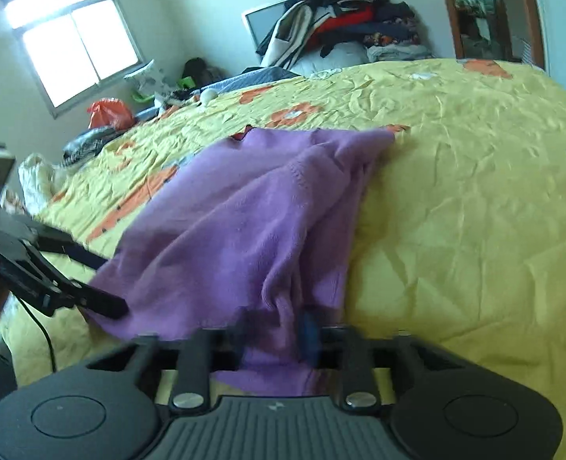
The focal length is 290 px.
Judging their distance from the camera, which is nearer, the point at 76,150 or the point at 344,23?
the point at 76,150

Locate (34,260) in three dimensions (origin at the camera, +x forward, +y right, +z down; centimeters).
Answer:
(15.8, -18.3, 1.9)

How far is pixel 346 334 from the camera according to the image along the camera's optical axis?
0.288 feet

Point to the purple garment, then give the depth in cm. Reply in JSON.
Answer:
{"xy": [239, 233], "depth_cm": 16.8}

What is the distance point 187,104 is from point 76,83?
1857 mm

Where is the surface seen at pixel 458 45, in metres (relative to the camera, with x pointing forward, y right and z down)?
(1.645, 1.363, -1.454)

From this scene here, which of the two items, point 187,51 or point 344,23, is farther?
point 187,51

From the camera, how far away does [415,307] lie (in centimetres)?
14.4

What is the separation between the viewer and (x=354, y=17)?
1521mm

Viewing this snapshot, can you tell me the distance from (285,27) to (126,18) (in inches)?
72.93

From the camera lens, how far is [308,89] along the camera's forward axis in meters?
0.604

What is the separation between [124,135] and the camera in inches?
34.80

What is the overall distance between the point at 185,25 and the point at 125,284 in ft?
11.221

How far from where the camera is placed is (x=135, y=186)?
19.08 inches

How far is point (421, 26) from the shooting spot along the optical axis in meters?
1.656

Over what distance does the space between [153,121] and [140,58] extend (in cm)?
215.2

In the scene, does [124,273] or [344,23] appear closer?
[124,273]

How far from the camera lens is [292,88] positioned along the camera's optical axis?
64.9cm
